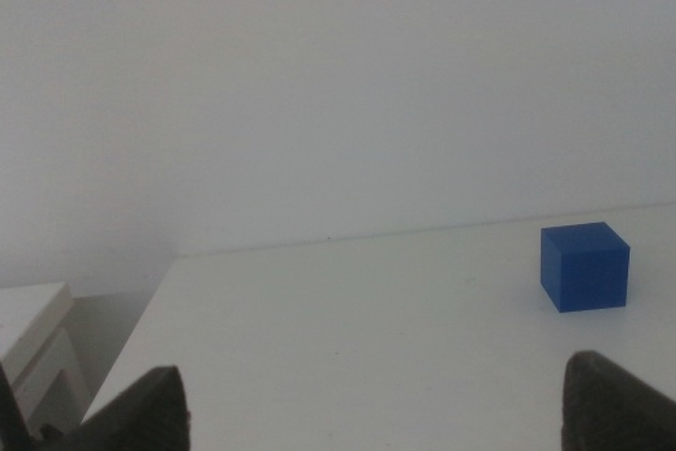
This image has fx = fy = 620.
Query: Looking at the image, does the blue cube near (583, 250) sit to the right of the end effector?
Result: yes
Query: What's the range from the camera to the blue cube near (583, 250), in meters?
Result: 0.459
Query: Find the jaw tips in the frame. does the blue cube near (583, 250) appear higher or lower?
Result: higher
